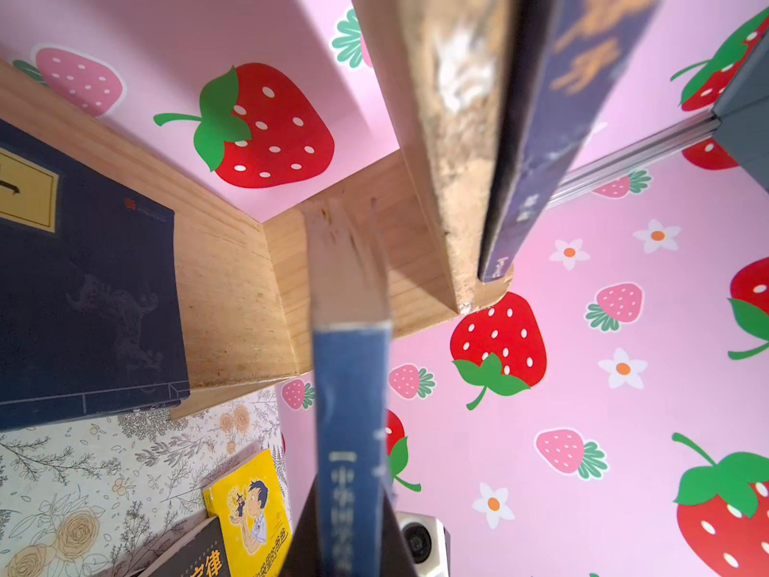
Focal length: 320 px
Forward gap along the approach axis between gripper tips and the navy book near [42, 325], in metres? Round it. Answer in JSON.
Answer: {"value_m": 0.07}
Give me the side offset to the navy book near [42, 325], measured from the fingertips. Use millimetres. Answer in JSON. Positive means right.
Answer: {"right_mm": -149}
